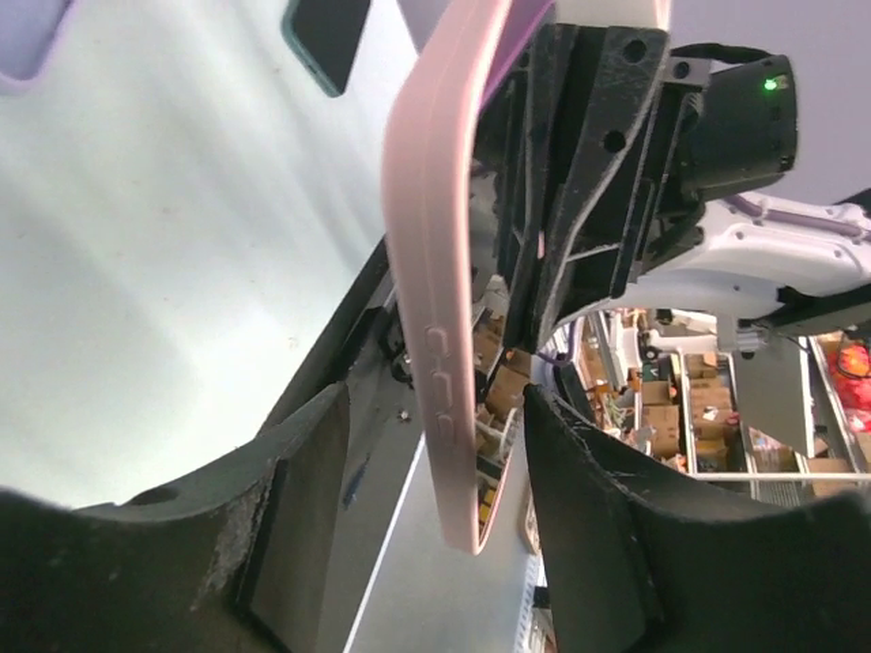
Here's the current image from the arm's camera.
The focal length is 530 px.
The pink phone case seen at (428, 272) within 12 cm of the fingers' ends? yep
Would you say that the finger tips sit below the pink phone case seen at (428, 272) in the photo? yep
